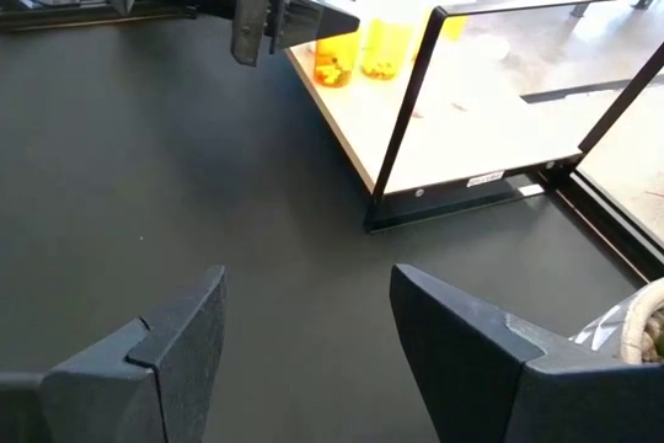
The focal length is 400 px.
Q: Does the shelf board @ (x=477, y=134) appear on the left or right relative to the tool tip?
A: right
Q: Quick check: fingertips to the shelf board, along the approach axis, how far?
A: 254 mm
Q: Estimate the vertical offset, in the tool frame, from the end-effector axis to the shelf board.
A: 4 mm up
